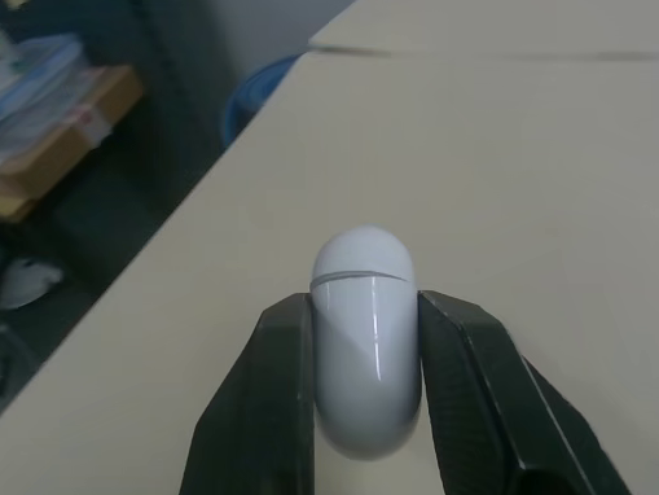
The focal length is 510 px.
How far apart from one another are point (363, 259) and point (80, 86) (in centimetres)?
86.6

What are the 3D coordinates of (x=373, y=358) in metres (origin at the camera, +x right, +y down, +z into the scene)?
(0.007, 0.018, 0.084)

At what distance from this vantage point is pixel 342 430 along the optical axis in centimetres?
8.3

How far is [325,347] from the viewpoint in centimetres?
8.6

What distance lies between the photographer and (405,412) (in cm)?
8.4

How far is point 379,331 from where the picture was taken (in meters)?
0.09

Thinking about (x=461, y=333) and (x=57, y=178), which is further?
(x=57, y=178)

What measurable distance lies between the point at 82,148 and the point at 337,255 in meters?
0.80

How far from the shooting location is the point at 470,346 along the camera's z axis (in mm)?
71

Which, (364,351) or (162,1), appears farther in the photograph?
(162,1)

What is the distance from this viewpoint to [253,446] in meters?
0.06

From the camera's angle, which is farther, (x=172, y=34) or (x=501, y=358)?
(x=172, y=34)

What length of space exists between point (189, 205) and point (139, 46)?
2.364 feet

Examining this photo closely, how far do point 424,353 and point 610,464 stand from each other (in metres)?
0.04

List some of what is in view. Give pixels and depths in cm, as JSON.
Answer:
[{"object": "small white capsule", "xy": [368, 350], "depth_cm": 8.4}]

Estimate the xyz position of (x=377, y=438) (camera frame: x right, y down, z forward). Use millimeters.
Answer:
(8, 32, 83)

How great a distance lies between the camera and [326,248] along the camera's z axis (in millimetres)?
97

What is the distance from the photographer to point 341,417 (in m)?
0.08
